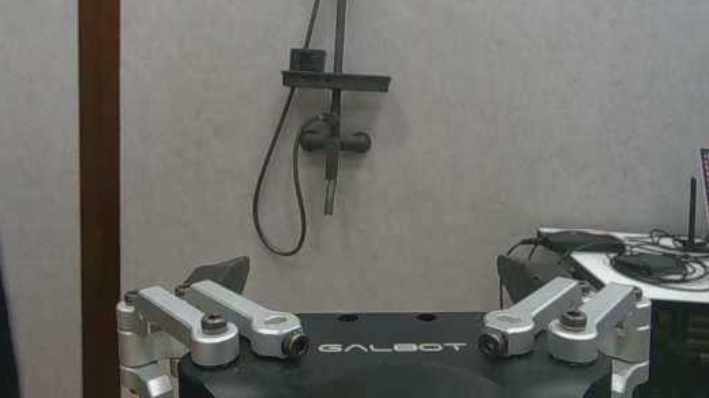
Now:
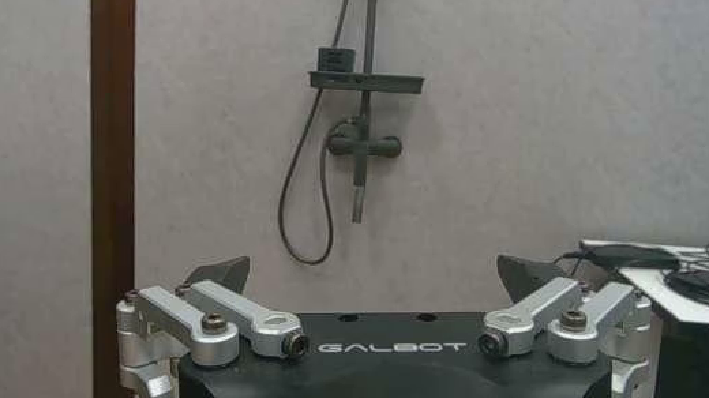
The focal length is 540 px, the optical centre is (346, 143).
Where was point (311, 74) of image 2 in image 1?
[284, 73]
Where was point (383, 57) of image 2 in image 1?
[352, 57]
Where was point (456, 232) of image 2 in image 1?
[422, 223]
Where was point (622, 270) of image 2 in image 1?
[573, 254]
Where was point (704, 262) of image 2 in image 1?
[645, 245]
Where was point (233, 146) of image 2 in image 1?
[209, 143]
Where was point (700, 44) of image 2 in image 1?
[645, 45]
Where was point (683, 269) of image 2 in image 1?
[627, 252]
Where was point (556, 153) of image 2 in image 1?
[515, 147]
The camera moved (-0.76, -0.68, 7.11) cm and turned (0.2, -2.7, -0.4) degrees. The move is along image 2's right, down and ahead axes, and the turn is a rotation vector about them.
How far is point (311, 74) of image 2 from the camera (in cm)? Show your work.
Match in image 1: (284, 73)
Lens distortion: small
Corrected for the turn = (284, 73) rotated by (-0.2, 2.7, 0.4) degrees = (310, 75)
Parallax in x = 310 - 311 = -1 px, too small to triangulate
Depth by eye: about 130.1 cm
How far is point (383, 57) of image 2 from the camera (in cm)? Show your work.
Match in image 1: (352, 57)
Lens distortion: small
Corrected for the turn = (352, 57) rotated by (-0.2, 2.7, 0.4) degrees = (378, 59)
Parallax in x = 378 - 383 = -5 px, too small to triangulate
Depth by eye: about 141.3 cm
